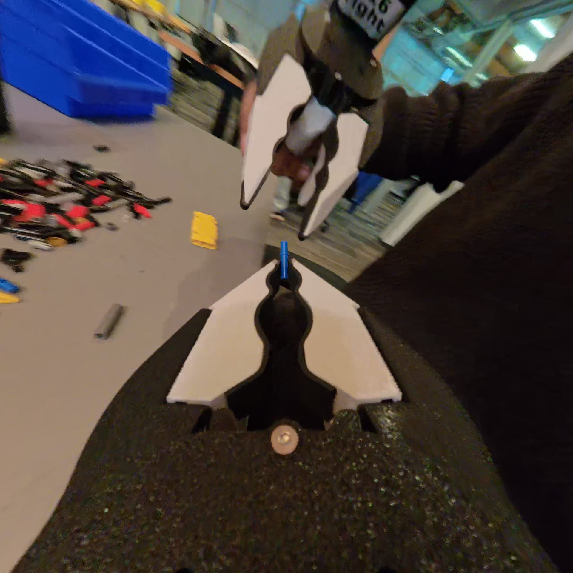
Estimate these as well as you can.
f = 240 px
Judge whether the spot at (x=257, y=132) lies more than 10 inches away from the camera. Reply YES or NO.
NO
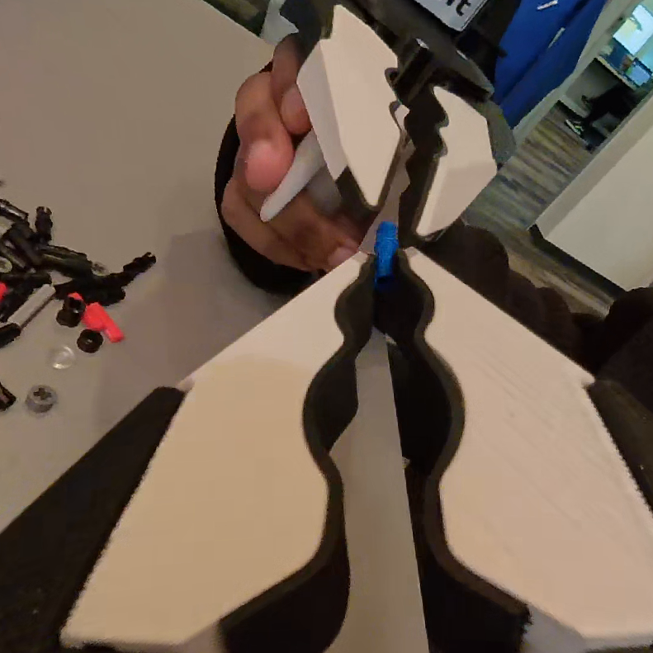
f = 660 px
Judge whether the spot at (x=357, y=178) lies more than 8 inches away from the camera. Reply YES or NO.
NO
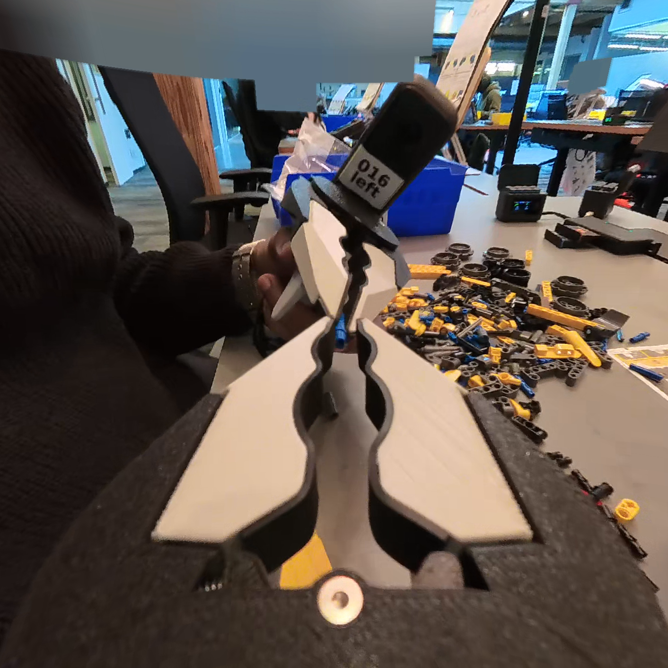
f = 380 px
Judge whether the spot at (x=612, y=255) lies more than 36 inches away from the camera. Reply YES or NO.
NO
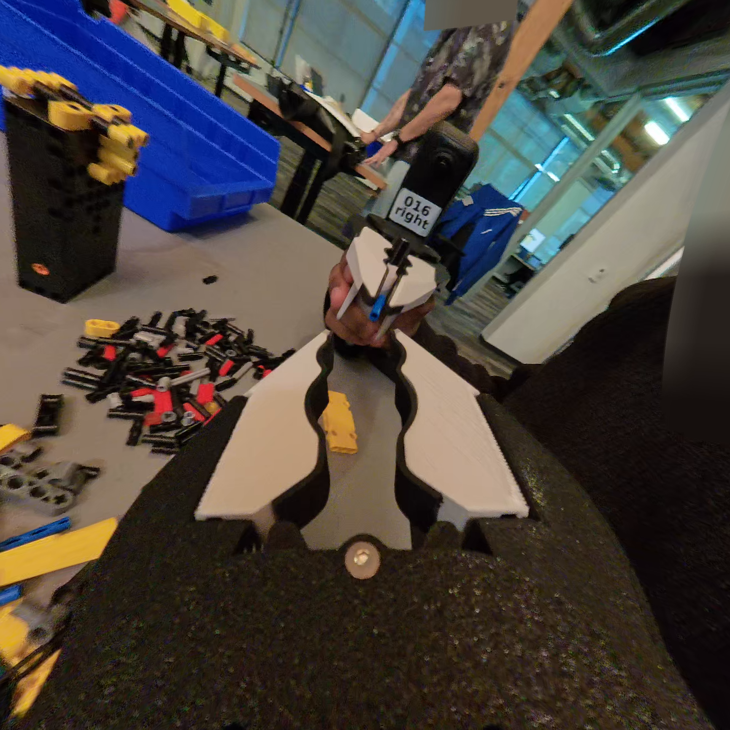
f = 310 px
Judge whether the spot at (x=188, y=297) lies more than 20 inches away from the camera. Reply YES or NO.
NO
